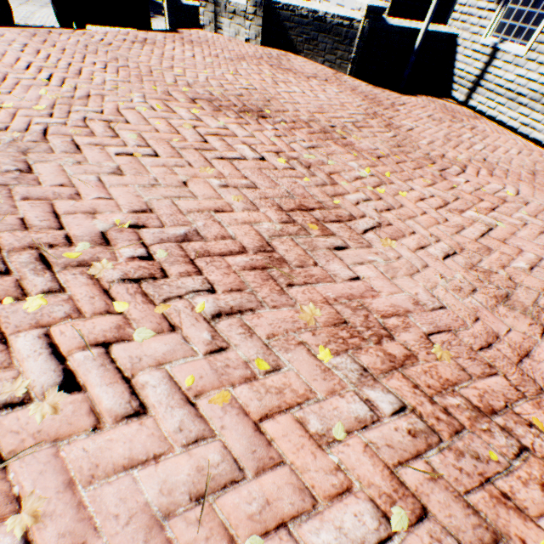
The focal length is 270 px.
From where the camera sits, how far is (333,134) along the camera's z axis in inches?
143

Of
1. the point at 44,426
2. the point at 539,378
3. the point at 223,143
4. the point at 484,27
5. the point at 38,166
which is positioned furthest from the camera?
the point at 484,27

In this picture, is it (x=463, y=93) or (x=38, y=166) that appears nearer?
(x=38, y=166)

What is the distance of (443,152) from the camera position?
3.95 meters

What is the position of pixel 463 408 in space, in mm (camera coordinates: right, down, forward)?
(1056, 752, 1499)

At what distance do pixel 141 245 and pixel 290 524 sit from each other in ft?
5.55

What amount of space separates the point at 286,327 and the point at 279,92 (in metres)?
4.11

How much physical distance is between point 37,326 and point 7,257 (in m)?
0.56

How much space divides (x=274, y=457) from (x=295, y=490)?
5.5 inches

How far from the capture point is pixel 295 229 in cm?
222

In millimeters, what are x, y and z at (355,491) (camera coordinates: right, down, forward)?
(360, 944, 1169)

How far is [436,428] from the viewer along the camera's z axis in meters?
1.40

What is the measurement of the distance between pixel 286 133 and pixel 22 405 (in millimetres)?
3388

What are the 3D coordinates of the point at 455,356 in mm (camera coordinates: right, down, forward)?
(1150, 531, 1707)

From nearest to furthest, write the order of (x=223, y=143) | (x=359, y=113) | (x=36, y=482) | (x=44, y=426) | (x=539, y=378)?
(x=36, y=482) < (x=44, y=426) < (x=539, y=378) < (x=223, y=143) < (x=359, y=113)

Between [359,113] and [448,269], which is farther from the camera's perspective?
[359,113]

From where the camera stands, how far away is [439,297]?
2008 millimetres

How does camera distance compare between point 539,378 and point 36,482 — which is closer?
point 36,482

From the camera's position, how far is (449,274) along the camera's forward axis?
2211 mm

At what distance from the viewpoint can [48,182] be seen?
2059 millimetres

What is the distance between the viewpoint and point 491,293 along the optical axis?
7.07 feet

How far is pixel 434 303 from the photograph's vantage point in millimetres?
1962

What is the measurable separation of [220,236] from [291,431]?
1.34 metres
